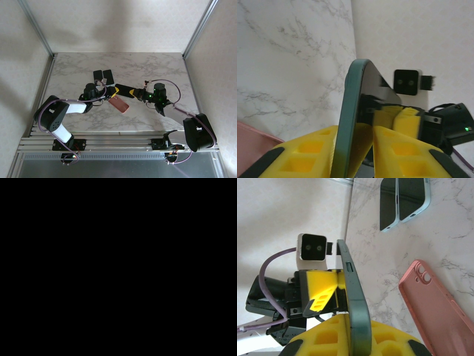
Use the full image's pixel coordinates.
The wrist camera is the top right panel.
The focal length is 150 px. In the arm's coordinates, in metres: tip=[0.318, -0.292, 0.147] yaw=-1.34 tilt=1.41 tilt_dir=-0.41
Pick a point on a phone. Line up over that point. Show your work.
Phone: at (352, 107)
Where the gripper would land: (356, 133)
Error right in the picture ≈ -0.032 m
Error up in the picture ≈ 0.009 m
Picture right, in the arm's axes = (cos(yaw), sin(yaw)) = (cos(-1.34), sin(-1.34)) = (0.229, -0.973)
Picture up, in the arm's axes = (-sin(yaw), cos(yaw)) = (0.973, 0.229)
Move = error right · picture right + error up · picture up = -0.032 · (0.229, -0.973) + 0.009 · (0.973, 0.229) = (0.001, 0.033) m
Target = tip + move = (0.318, -0.292) + (0.001, 0.033) = (0.319, -0.259) m
Distance to move = √(0.001² + 0.033²) = 0.033 m
Lined up to begin with (within 0.02 m)? 0.033 ≥ 0.02, so no
